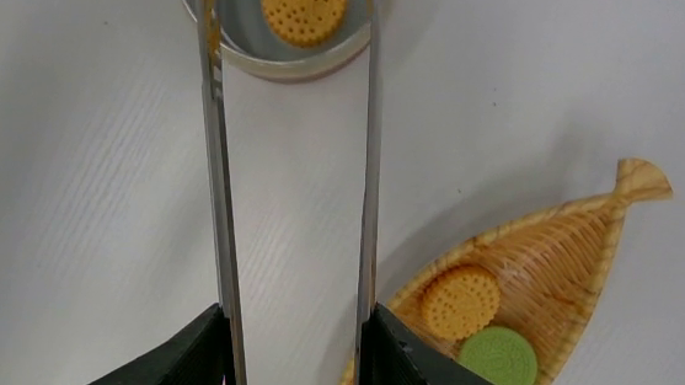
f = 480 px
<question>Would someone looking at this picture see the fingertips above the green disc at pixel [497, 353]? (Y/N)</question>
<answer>Y</answer>
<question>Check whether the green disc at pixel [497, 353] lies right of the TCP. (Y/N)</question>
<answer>Y</answer>
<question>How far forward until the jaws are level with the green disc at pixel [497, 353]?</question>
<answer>5.3 cm</answer>
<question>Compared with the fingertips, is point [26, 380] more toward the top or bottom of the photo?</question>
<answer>bottom</answer>
